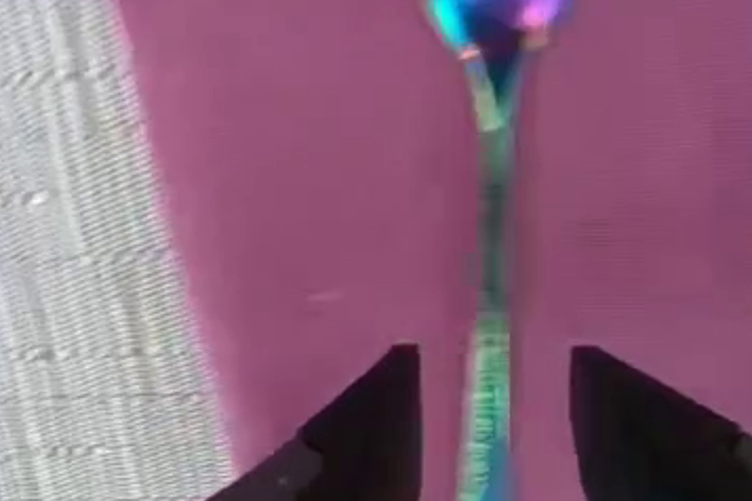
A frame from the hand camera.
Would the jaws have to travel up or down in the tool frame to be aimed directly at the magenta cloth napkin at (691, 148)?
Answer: up
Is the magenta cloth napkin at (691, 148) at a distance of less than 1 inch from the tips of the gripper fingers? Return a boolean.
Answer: false
